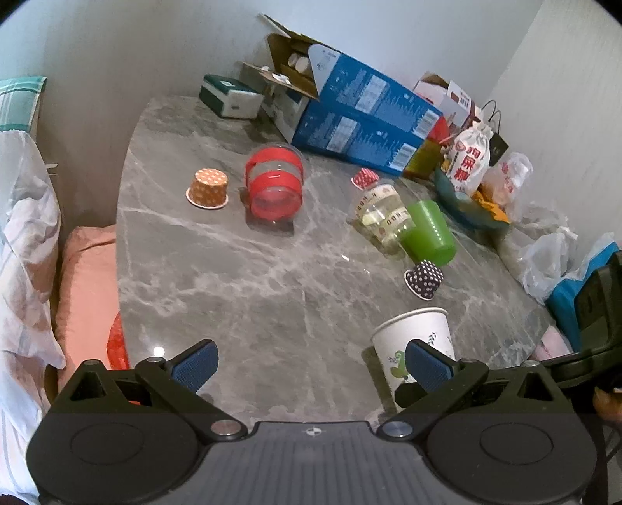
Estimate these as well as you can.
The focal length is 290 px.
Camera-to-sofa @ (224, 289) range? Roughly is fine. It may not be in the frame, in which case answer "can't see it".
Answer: can't see it
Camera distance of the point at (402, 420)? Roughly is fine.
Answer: In this image, the depth of the point at (402, 420) is roughly 0.06 m.
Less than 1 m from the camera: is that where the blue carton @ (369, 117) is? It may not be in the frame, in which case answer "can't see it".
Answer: yes
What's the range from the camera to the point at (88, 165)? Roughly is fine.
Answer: The camera depth at the point at (88, 165) is 0.54 m.
